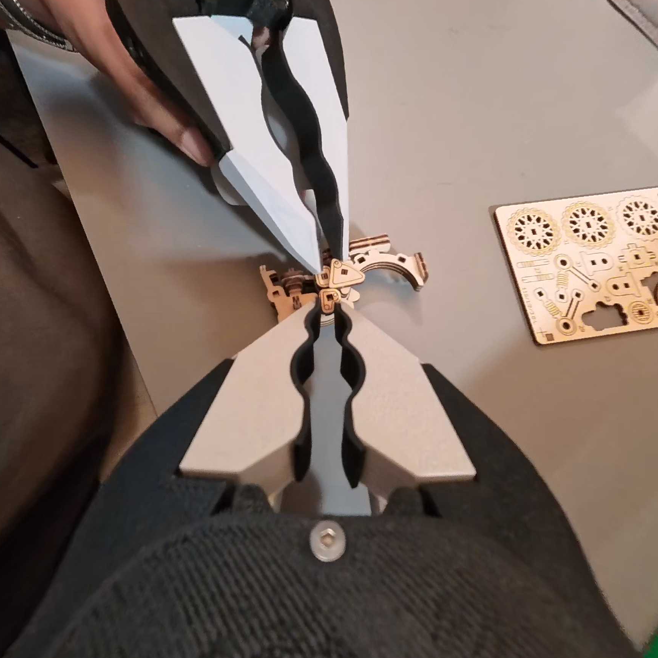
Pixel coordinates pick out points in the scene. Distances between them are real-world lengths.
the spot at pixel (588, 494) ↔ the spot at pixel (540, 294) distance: 109 millimeters
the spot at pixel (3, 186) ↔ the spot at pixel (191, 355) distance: 172 millimeters
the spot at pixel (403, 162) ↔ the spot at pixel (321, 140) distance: 91 millimeters
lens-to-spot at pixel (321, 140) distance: 138 millimeters
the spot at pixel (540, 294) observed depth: 182 millimeters
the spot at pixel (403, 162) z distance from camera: 206 millimeters
